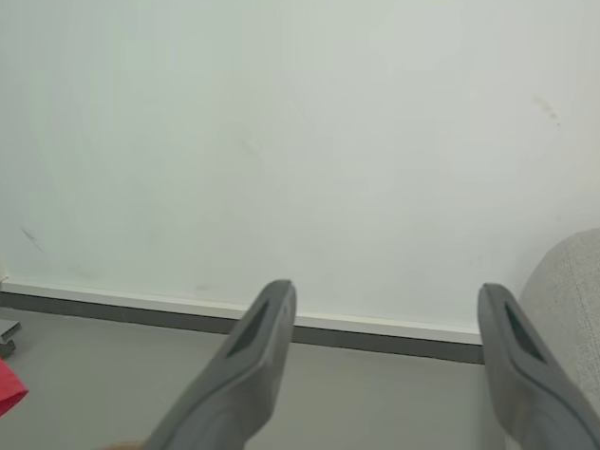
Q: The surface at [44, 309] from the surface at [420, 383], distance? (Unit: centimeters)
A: 73.9
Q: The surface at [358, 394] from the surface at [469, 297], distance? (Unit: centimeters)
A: 22.5
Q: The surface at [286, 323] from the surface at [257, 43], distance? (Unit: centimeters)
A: 59.0
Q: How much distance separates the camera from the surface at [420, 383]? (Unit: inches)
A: 27.9
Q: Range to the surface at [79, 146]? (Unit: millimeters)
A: 804
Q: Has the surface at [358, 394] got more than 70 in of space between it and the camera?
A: nope
